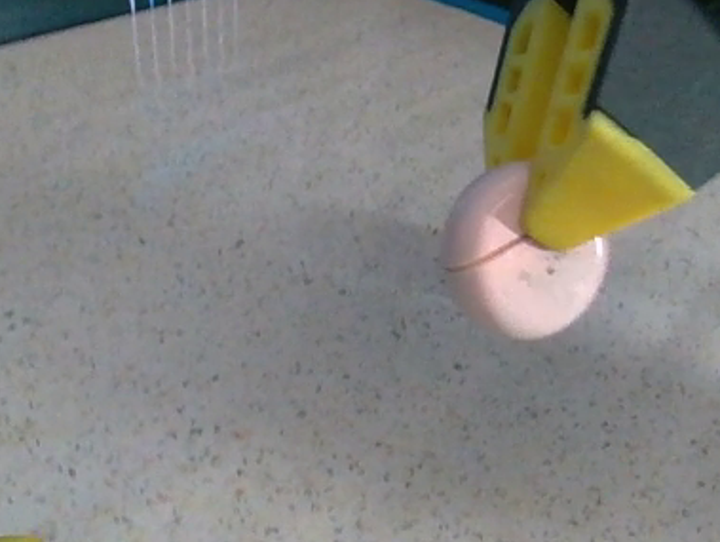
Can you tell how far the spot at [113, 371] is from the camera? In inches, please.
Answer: approx. 11.7 inches
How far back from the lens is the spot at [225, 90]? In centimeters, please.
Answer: approx. 50.9 centimeters
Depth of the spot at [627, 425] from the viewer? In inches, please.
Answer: approx. 11.7 inches
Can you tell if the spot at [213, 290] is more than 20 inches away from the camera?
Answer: nope
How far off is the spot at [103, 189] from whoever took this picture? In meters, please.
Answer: approx. 0.401 meters
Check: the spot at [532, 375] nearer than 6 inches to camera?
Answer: nope
